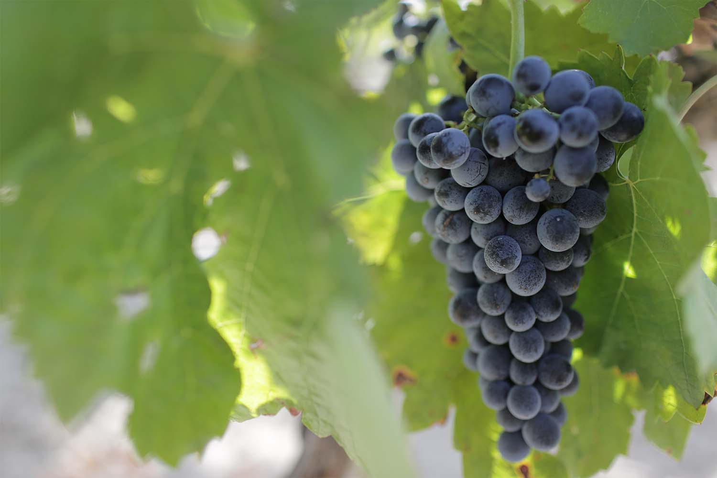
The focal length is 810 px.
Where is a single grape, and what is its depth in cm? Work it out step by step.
Location: (491, 95)
Opposite edges: (468, 100), (515, 92)
Span in the image = √((515 − 468)² + (100 − 92)²) = 48 px
Actual span ≈ 1.7 cm
Distance = focal length × actual span ÷ span in the image = 810 × 1.7 ÷ 48 = 28.7 cm
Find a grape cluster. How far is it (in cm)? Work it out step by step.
Location: (517, 229)
Opposite edges: (517, 65), (517, 461)
Span in the image = 461 − 65 = 396 px
Actual span ≈ 15.0 cm
Distance = focal length × actual span ÷ span in the image = 810 × 15.0 ÷ 396 = 30.7 cm
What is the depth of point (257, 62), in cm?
25.1
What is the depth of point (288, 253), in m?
0.262
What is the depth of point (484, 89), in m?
0.291
